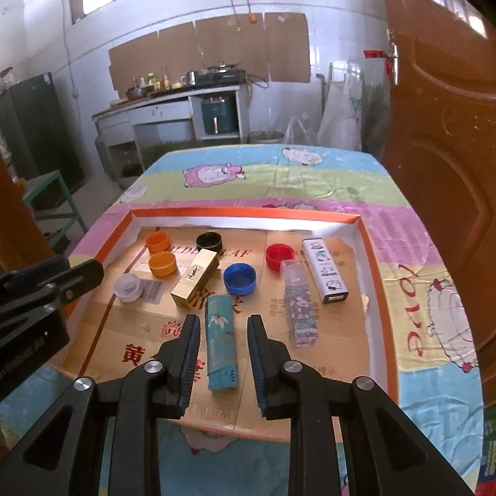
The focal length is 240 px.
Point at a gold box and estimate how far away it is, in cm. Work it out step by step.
Pixel: (205, 262)
Edges: (177, 304), (213, 251)
Size in pixels = √((213 - 177)² + (304 - 251)²) = 64 px
Physical size ≈ 6.2 cm
Depth = focal length × physical size / size in pixels = 240 × 6.2 / 64 = 23.2 cm
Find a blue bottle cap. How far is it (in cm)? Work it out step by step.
Pixel: (239, 276)
Edges: (223, 279), (255, 279)
Size in pixels = 255 - 223 = 32 px
Physical size ≈ 3.0 cm
Depth = focal length × physical size / size in pixels = 240 × 3.0 / 32 = 22.5 cm
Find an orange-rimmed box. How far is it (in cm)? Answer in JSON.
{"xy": [115, 335], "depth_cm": 20.0}
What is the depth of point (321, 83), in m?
1.38
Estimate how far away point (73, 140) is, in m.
2.06
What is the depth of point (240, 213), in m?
0.28
